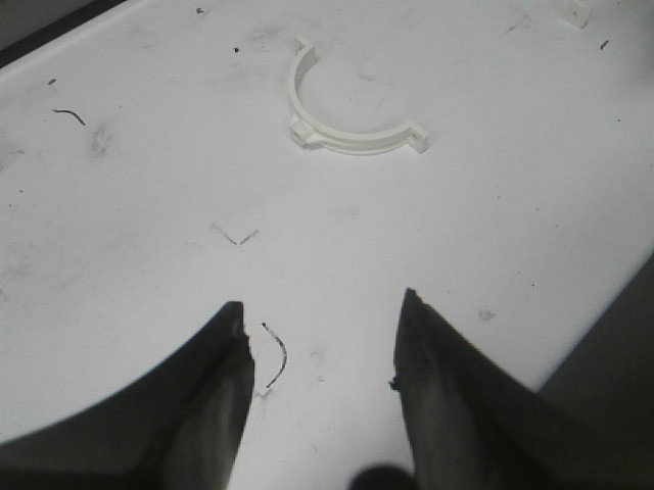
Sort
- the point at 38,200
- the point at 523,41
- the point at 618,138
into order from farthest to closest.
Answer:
the point at 523,41, the point at 618,138, the point at 38,200

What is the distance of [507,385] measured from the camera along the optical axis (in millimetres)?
82

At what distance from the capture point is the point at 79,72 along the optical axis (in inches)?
17.36

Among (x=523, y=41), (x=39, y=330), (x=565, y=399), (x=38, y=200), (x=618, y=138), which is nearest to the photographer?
(x=565, y=399)

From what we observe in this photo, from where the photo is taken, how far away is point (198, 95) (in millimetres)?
430

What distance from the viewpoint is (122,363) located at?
0.323 metres

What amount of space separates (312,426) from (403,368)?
0.693 feet

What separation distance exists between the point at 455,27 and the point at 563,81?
109mm

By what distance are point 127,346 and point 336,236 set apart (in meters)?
0.159

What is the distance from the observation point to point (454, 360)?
0.090 metres

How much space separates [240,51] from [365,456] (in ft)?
1.138

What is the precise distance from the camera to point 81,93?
43.0cm

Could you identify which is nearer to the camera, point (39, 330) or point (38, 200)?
point (39, 330)

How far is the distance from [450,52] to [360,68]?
8.4cm

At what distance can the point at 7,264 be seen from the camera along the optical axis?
35.6 cm

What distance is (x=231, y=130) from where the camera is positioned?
0.412m

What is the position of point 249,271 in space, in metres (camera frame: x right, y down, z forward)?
(-0.055, 0.034, 0.354)

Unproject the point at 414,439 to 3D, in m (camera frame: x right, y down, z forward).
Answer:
(0.018, 0.046, 0.106)

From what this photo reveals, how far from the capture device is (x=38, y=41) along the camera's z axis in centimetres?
45.5

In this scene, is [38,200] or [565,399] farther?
[38,200]

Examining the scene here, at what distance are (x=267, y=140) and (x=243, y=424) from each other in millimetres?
318

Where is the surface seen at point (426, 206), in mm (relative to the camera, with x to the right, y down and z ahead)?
(75, -12, 379)

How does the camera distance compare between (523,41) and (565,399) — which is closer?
(565,399)
